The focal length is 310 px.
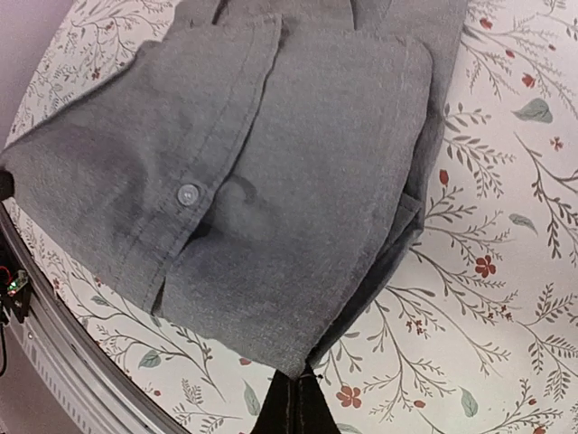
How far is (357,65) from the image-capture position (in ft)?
0.591

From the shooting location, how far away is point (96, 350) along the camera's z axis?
0.827 ft

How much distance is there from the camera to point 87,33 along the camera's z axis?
12.48 inches

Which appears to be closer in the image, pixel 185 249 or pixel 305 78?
pixel 185 249

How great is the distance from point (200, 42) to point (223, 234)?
0.173 metres

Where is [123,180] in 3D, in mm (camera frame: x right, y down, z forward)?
(-103, -21, 170)

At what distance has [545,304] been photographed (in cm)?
14.7

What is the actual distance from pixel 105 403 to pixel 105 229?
232 millimetres

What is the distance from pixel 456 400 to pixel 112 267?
0.753 ft

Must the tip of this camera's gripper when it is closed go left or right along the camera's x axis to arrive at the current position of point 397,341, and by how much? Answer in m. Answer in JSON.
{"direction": "right", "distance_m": 0.066}

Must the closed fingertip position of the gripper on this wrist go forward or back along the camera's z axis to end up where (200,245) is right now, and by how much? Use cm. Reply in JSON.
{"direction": "forward", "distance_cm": 6.0}

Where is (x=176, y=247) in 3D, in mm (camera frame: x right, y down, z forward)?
(-59, 17, 152)

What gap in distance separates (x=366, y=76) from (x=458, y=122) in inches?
2.68

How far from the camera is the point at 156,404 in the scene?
0.738ft

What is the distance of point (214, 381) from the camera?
210 mm

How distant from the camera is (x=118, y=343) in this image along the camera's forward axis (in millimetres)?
242

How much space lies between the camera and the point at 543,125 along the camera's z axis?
15.6 cm

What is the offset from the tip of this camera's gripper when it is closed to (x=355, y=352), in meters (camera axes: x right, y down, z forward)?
(0.040, 0.036, 0.089)

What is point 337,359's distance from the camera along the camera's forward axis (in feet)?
0.609

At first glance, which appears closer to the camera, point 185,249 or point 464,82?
point 185,249

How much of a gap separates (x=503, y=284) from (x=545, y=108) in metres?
0.127

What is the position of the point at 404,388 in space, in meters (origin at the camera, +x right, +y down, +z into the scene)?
(0.074, 0.113, 0.170)

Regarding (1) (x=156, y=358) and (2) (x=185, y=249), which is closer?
(2) (x=185, y=249)

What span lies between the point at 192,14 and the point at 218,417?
0.355m

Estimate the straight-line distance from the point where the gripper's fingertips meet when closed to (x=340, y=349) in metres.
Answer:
0.103
